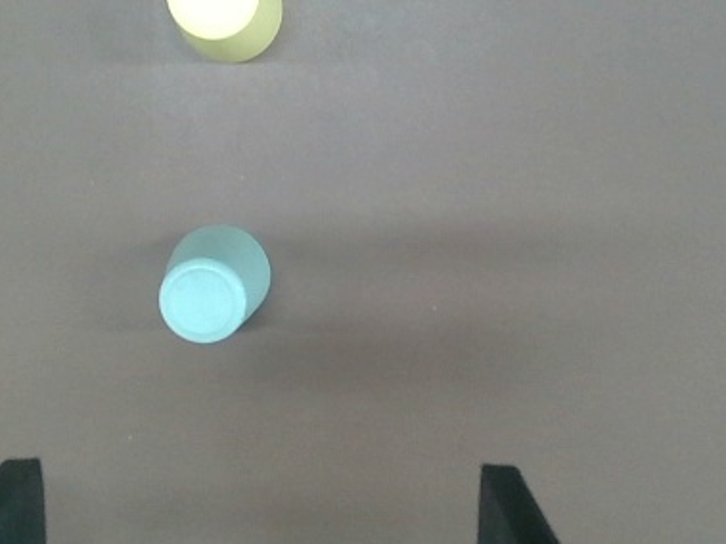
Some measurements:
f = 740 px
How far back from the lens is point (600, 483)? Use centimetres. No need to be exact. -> 60 centimetres from the camera.
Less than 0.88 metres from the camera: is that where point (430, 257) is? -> Yes.
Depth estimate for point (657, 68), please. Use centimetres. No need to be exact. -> I'd estimate 54 centimetres.
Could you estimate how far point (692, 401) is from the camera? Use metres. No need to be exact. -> Somewhere near 0.59 metres.
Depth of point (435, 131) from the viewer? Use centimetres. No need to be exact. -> That's 54 centimetres.
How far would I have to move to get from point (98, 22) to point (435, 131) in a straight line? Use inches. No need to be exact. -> Looks like 10 inches.
